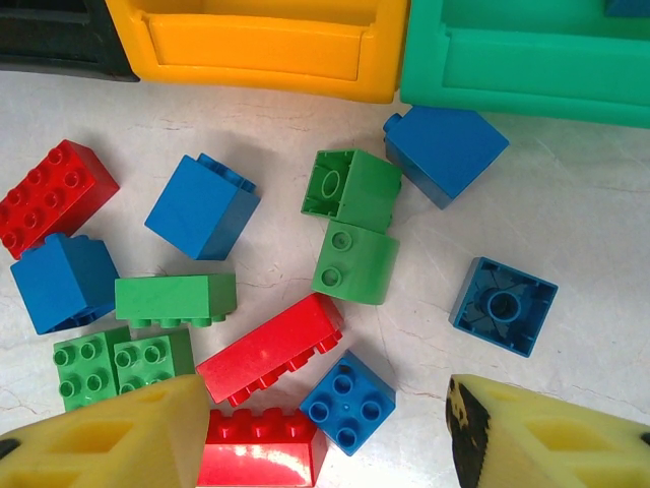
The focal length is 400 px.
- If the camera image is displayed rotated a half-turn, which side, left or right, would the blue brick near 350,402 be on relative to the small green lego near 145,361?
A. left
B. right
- A
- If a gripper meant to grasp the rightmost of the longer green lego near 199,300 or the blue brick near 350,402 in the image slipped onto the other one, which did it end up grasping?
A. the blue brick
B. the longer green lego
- B
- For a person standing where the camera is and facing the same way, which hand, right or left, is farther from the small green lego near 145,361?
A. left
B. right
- B
